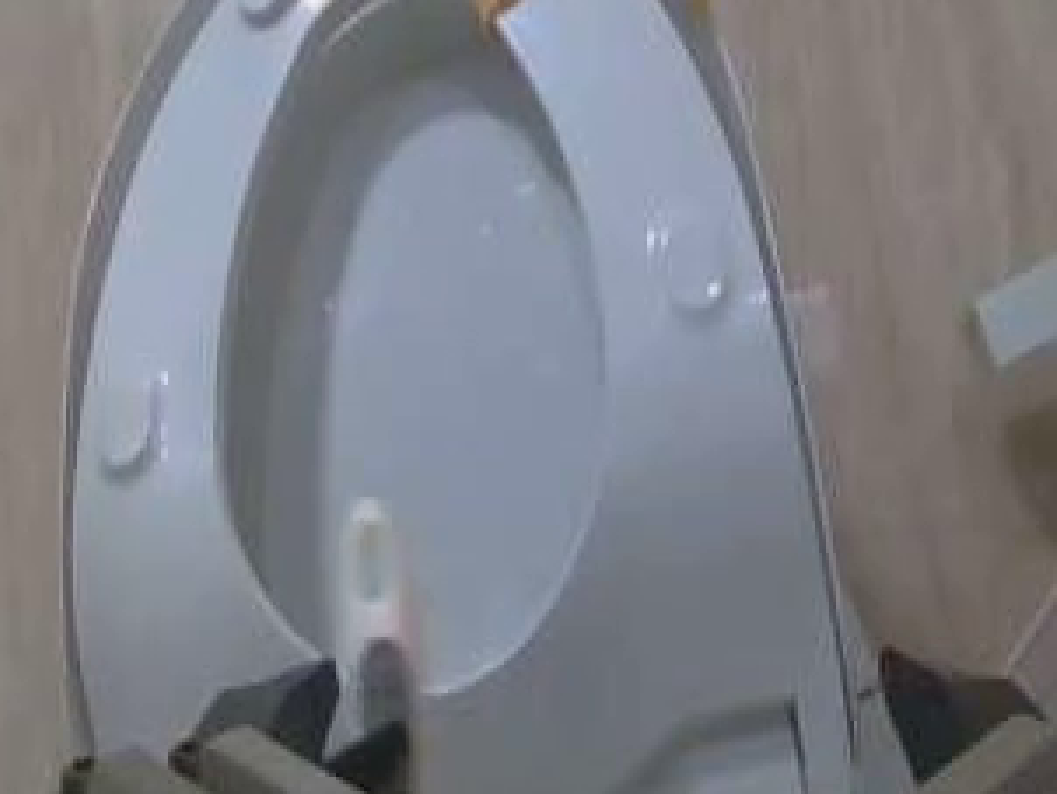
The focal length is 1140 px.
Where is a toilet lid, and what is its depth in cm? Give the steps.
Pixel: (432, 274)
Opposite edges: (75, 336), (752, 207)
Span in pixels = √((752 - 75)² + (336 - 207)²) = 689 px
Physical span ≈ 36.6 cm
Depth = focal length · physical span / span in pixels = 1140 · 36.6 / 689 = 60.6 cm
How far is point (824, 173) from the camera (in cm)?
86.1
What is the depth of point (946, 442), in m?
0.820
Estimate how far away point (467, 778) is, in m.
0.513
